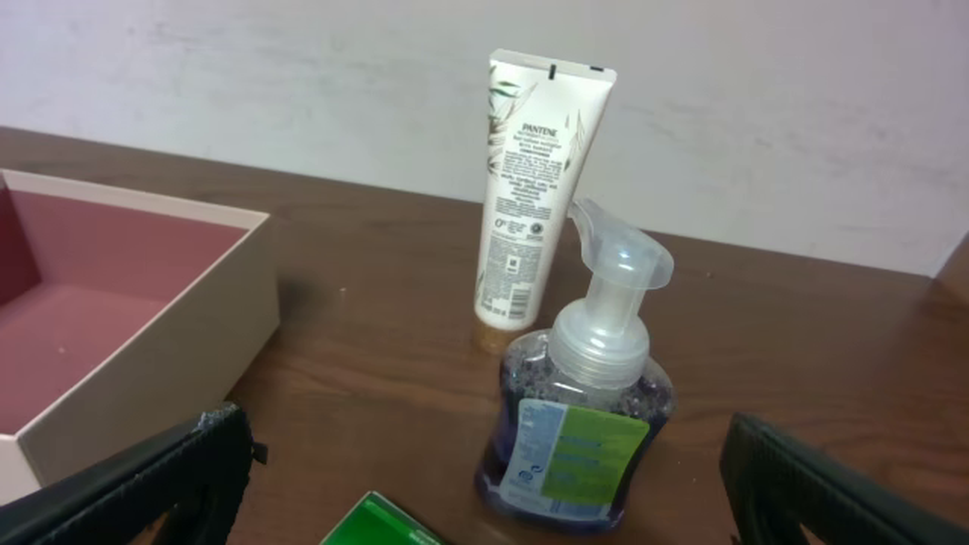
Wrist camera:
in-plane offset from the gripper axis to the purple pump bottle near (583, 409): Right: 43 millimeters and down: 67 millimeters.
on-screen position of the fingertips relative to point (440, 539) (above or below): Above.
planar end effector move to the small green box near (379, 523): Left: 47 millimeters and down: 127 millimeters.
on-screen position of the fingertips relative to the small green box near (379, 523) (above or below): Above.
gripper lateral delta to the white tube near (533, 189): Right: 32 millimeters.
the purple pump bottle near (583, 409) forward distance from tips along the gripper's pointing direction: 91 millimeters.
